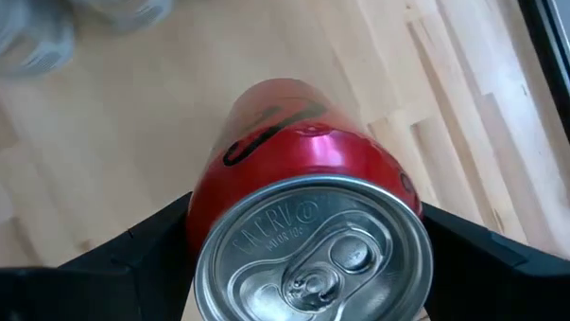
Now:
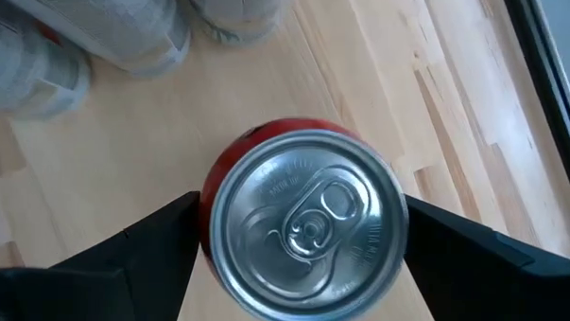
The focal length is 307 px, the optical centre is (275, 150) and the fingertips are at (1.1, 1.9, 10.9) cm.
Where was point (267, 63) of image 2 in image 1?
[258, 12]
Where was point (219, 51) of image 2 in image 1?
out of view
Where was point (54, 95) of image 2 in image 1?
[38, 49]
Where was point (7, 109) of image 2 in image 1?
out of view
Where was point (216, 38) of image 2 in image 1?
out of view
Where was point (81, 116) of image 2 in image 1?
[70, 73]
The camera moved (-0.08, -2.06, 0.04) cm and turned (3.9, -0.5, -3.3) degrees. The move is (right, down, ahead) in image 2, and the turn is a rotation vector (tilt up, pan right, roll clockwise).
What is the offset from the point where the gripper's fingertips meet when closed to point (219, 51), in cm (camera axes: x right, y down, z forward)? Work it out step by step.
Match in image 1: out of view, so can't triangulate
Depth ≈ 20.1 cm
Right of the camera = (x - centre x) * depth / focal length = (219 - 275) * 20.1 / 307 = -3.7 cm
Down from the camera = (y - centre y) * depth / focal length = (51 - 150) * 20.1 / 307 = -6.5 cm
Offset = (right, down, depth) - fingertips = (-3.7, -6.5, 20.1) - (1.1, 1.9, 10.9) = (-4.8, -8.4, 9.2) cm
Would closing now pinch that exact spot? no
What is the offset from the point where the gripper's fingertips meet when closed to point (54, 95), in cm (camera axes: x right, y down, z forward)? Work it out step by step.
Match in image 1: (38, 49)
Lens distortion: small
Corrected for the turn = (38, 49) rotated by (-3.9, 0.5, 3.3) degrees = (53, 59)
Disparity in y = 59 - 95 = -36 px
Pixels from centre = 59 - 150 = -91 px
Depth = (focal length * move down - pixels from centre * move ahead) / disparity = (307 * (-2.06) - (-91) * 0.04) / (-36) = (-632.42 - (-3.64)) / (-36) = -628.78 / (-36) = 17.5 cm
Right of the camera ≈ -12.8 cm
Down from the camera ≈ -3.2 cm
Offset = (right, down, depth) - fingertips = (-12.8, -3.2, 17.5) - (1.1, 1.9, 10.9) = (-13.9, -5.1, 6.6) cm
Would closing now pinch that exact spot? no
